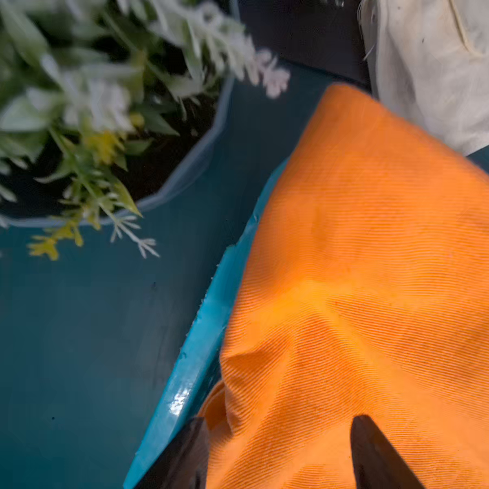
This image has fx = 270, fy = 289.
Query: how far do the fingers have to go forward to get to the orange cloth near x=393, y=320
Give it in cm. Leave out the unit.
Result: 4.6
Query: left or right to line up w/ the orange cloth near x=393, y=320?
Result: right
